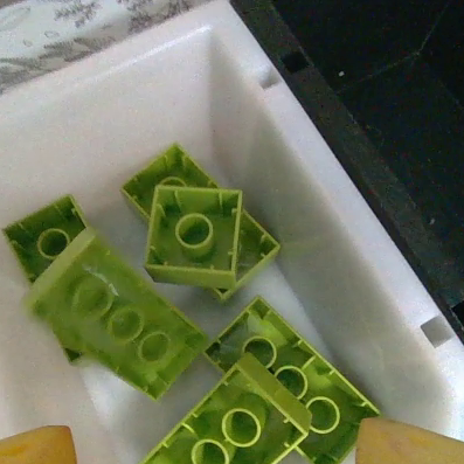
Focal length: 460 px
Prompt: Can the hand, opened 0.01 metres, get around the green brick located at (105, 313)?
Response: no

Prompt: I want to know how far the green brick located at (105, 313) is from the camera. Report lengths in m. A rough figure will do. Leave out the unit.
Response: 0.16

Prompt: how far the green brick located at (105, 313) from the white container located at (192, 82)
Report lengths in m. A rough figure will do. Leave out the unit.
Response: 0.09

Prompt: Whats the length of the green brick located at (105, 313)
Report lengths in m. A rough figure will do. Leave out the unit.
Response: 0.06

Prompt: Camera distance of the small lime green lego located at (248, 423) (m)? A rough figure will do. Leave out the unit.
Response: 0.15

